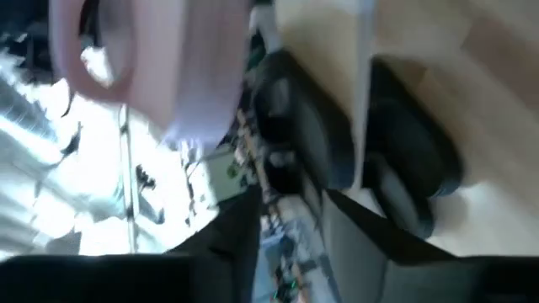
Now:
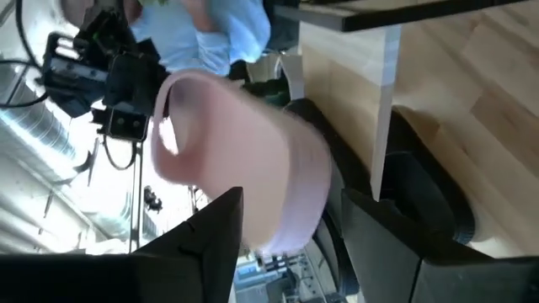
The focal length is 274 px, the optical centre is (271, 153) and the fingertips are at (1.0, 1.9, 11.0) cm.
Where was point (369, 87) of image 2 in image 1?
[345, 22]
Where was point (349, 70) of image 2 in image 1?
[324, 7]
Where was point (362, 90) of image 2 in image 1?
[338, 27]
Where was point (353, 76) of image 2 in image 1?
[330, 14]
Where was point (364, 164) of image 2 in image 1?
[344, 111]
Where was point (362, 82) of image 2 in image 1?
[338, 18]
